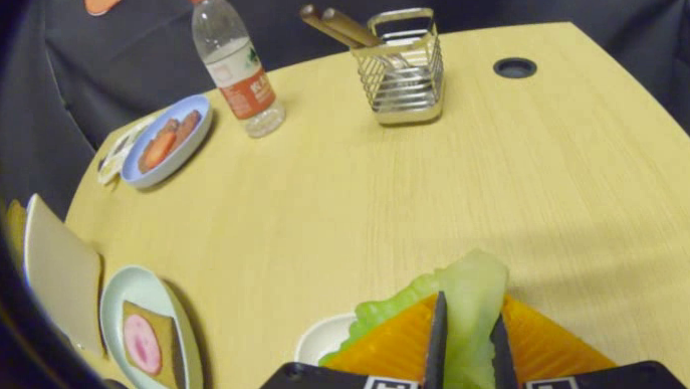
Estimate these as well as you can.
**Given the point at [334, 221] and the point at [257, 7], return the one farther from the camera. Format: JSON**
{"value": "point at [257, 7]"}

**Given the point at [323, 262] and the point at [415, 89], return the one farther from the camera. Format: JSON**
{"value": "point at [415, 89]"}

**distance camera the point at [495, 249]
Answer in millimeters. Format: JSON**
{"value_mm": 208}

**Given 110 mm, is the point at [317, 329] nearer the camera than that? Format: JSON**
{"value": false}

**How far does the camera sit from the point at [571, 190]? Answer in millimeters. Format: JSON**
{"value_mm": 209}

